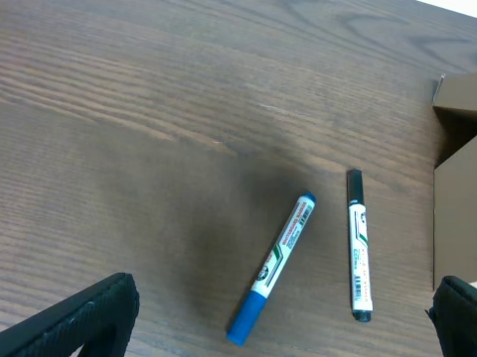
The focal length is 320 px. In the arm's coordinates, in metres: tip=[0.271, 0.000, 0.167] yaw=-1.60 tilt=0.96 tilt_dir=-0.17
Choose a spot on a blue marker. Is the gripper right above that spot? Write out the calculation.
Blue marker: pixel (253, 305)
Going straight down, the gripper lands at: (238, 328)
Gap right in the picture ≈ 0.011 m
Gap up in the picture ≈ 0.016 m
Picture right, in the arm's axes = (cos(yaw), sin(yaw)) = (cos(-1.60), sin(-1.60)) = (-0.029, -1.000)
Picture up, in the arm's axes = (-sin(yaw), cos(yaw)) = (1.000, -0.029)
Move = gap right · picture right + gap up · picture up = 0.011 · (-0.029, -1.000) + 0.016 · (1.000, -0.029) = (0.016, -0.011) m
Goal = tip + move = (0.271, 0.000) + (0.016, -0.011) = (0.287, -0.011) m
Length of the move = √(0.016² + (-0.011)²) = 0.019 m
Lined up (within 0.02 m)? 0.019 < 0.02, so yes
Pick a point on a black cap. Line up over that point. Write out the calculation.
Black cap: pixel (355, 175)
Going straight down, the gripper lands at: (238, 328)
Gap right in the picture ≈ 0.106 m
Gap up in the picture ≈ 0.141 m
Picture right, in the arm's axes = (cos(yaw), sin(yaw)) = (cos(-1.60), sin(-1.60)) = (-0.029, -1.000)
Picture up, in the arm's axes = (-sin(yaw), cos(yaw)) = (1.000, -0.029)
Move = gap right · picture right + gap up · picture up = 0.106 · (-0.029, -1.000) + 0.141 · (1.000, -0.029) = (0.138, -0.110) m
Goal = tip + move = (0.271, 0.000) + (0.138, -0.110) = (0.409, -0.110) m
Length of the move = √(0.138² + (-0.110)²) = 0.176 m
Lined up before moving (within 0.02 m)? 0.176 ≥ 0.02, so no
